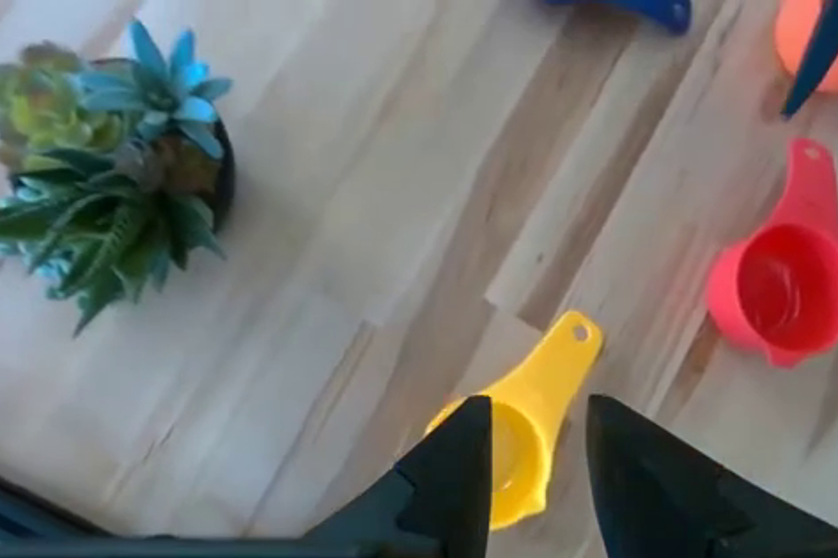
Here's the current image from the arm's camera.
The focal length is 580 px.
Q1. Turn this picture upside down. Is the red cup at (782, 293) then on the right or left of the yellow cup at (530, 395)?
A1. left

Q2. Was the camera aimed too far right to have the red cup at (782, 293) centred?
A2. no

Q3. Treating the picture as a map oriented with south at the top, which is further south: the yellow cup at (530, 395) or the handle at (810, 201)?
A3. the handle

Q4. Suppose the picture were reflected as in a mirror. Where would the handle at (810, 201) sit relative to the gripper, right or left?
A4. left

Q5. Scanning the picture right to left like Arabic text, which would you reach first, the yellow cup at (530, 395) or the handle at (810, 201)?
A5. the handle

